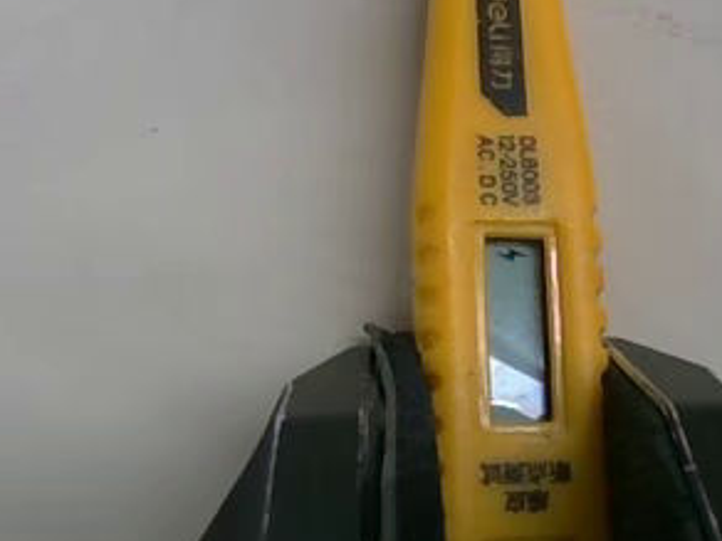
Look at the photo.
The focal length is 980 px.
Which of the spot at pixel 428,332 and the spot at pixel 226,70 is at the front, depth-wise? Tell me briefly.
the spot at pixel 428,332
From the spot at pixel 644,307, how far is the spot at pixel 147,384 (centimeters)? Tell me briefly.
About 5.6 centimetres, straight-line.
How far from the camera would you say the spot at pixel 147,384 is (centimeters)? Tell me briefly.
10.7 centimetres or so.
